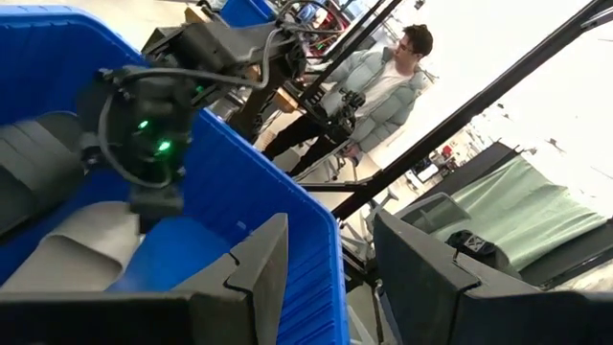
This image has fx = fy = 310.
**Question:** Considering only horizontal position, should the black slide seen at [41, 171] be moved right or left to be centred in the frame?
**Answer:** right

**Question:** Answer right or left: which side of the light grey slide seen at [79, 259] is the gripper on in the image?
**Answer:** right

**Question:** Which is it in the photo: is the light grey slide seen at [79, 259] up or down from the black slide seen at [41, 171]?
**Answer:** down

